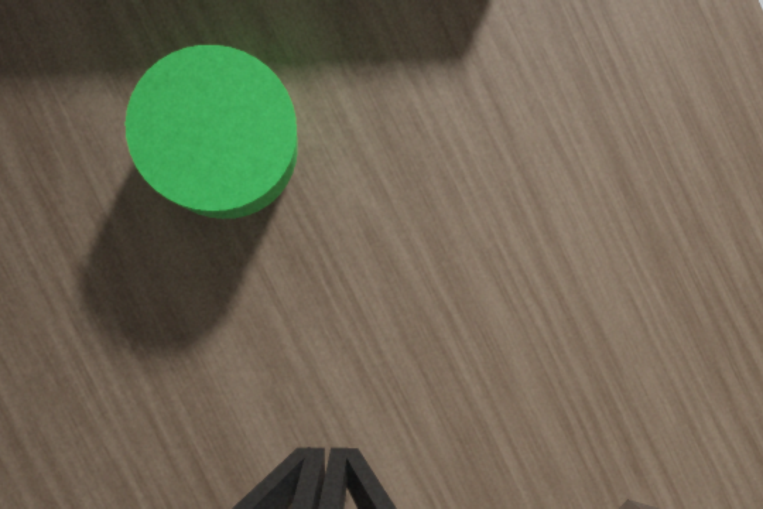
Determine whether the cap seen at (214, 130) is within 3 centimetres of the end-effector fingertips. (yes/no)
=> No.
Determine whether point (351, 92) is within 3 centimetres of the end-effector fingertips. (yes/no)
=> No.
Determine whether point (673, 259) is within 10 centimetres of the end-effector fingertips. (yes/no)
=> Yes.
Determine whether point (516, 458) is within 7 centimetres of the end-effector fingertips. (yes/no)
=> Yes.
